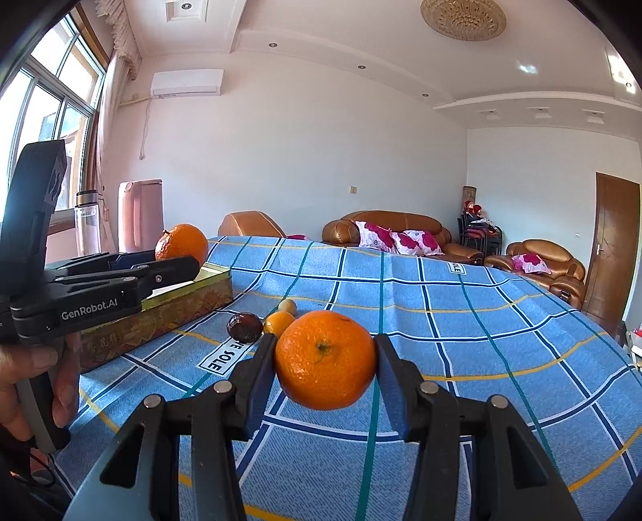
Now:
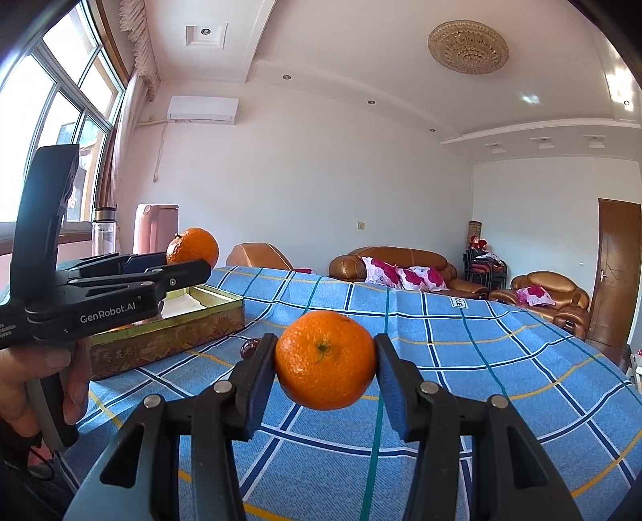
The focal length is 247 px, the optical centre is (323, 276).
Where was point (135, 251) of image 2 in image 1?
[120, 233]
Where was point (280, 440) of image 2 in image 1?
[269, 426]
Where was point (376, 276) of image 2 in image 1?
[370, 240]
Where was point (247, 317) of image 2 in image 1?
[235, 289]
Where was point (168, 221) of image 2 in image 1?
[151, 197]
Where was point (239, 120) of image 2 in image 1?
[225, 91]
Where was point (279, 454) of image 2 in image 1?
[268, 443]
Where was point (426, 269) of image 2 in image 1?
[421, 233]
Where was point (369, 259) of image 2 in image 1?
[363, 224]
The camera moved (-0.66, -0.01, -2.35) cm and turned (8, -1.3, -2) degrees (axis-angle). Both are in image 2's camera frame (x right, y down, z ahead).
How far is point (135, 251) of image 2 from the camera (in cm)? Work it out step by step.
Same point in image 1: (120, 233)
Lens distortion: too large to triangulate
Estimated depth: about 49.4 cm
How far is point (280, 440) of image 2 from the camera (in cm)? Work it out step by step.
Same point in image 1: (269, 426)
Lens distortion: too large to triangulate
Estimated depth: about 16.4 cm
